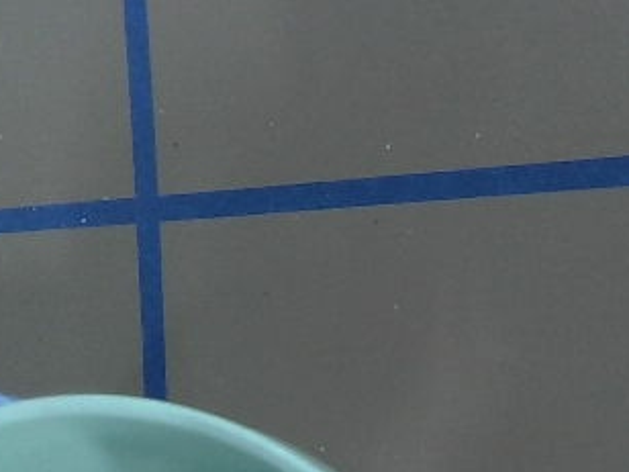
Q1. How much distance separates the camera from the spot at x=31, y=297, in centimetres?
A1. 39.5 cm

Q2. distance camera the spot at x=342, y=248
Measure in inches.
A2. 13.4 in

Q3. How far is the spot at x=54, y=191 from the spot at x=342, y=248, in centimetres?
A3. 12.5 cm

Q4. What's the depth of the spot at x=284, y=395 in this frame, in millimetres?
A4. 348 mm

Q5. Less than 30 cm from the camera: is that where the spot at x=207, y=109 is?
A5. nope

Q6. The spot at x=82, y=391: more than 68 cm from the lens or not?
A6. nope

